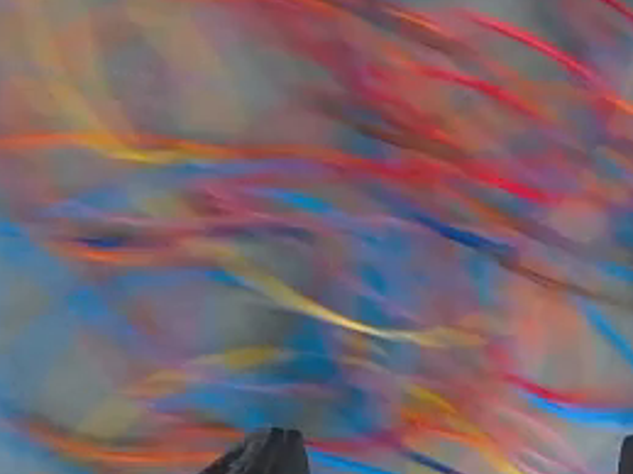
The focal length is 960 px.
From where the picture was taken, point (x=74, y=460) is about 0.23 meters away.
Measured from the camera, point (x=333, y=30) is 0.22 meters away.
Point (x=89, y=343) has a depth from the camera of 0.23 meters.
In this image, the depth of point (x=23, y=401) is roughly 0.22 meters.
